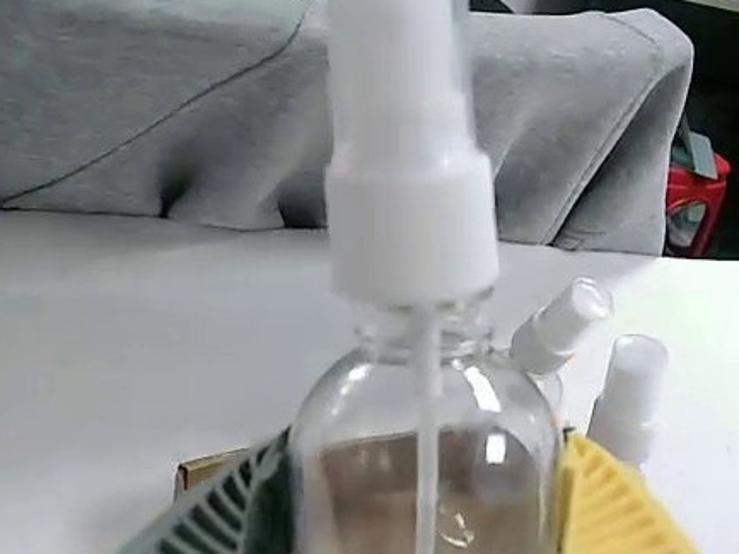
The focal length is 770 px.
(1) Give me the direct distance from the point at [145, 149] to the point at [130, 111]. Answer in mm.
Solution: Close to 38 mm.
(2) Could you work out the distance between the point at [108, 103] and the point at [441, 444]? Answer in mm.
Solution: Just about 291 mm.
(3) Going by depth from the camera, is the point at [108, 103] the nearer one relative to the point at [441, 444]?
Solution: no
